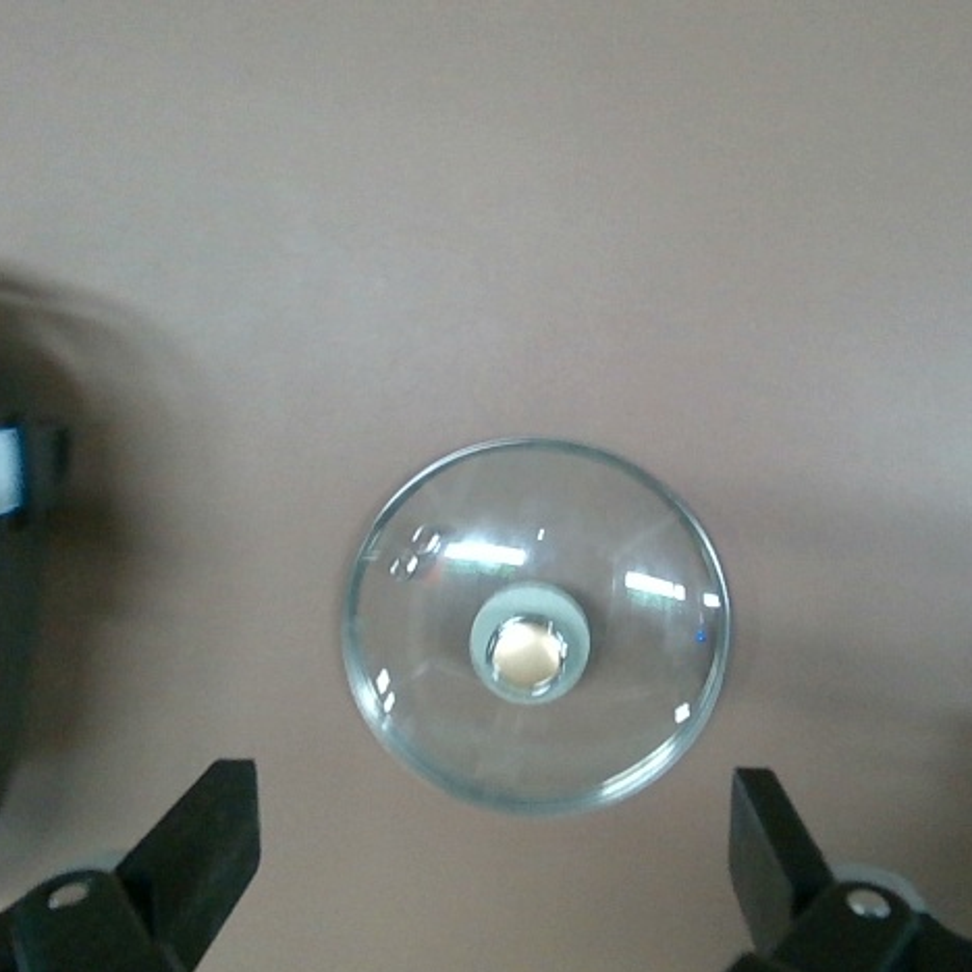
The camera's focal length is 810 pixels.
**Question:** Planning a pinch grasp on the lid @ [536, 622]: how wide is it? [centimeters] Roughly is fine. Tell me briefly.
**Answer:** Roughly 24 cm.

